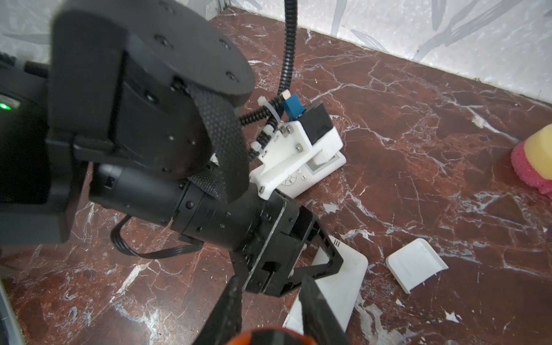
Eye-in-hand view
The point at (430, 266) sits 8.7in from the camera.
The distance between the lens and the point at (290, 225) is 5.2in.
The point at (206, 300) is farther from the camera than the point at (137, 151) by 5.4in.
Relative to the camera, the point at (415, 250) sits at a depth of 8.9in.
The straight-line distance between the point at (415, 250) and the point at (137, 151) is 11.1in.
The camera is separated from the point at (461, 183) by 10.7in.
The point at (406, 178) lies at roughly 11.1in from the camera.
